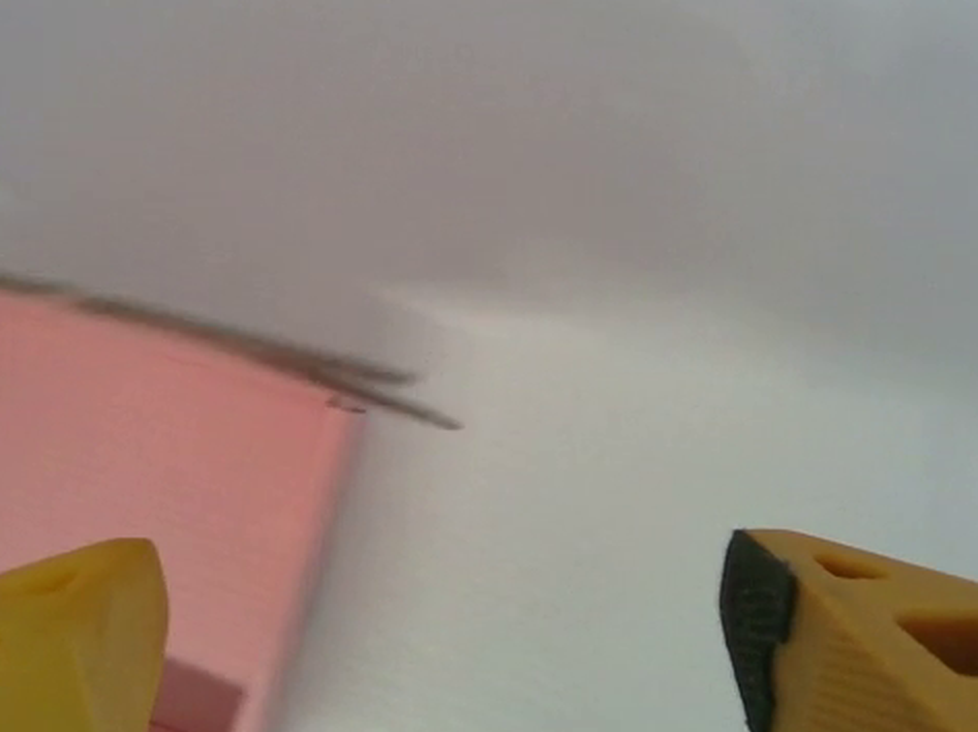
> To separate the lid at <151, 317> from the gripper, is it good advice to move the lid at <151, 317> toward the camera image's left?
yes
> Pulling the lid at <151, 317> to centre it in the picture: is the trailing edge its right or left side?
left
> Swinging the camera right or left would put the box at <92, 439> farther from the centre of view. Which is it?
right
